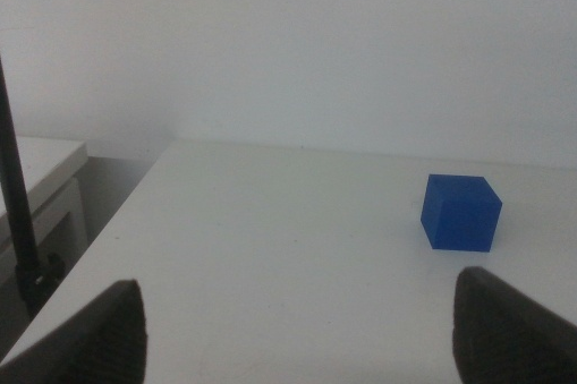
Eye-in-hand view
Give your best guess for how wide the blue cube is.
[A] 7 centimetres
[B] 16 centimetres
[C] 75 centimetres
[D] 34 centimetres
A

Depth estimate for the blue cube, please.
[A] 23 centimetres
[B] 16 centimetres
[C] 32 centimetres
[D] 45 centimetres
D

how far is it the blue cube at [460, 213] to the thin black pole at [3, 146]
[A] 40 centimetres
[B] 24 centimetres
A

